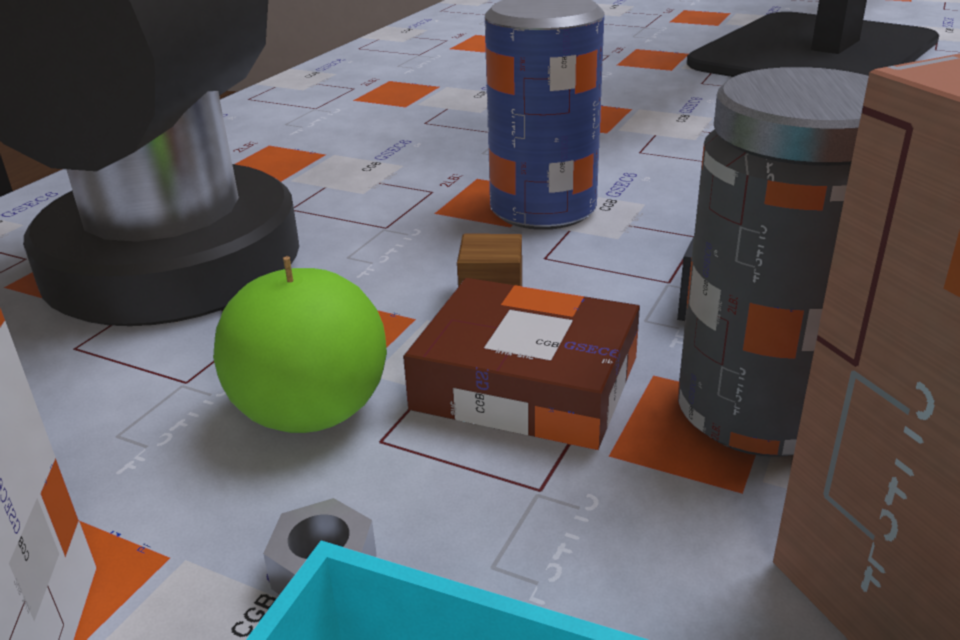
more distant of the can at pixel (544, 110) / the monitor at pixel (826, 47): the monitor
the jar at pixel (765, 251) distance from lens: 29.8 cm
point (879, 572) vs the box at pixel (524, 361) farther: the box at pixel (524, 361)
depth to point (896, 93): 20.7 cm
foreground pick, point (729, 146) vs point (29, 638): point (29, 638)
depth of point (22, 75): 39.3 cm
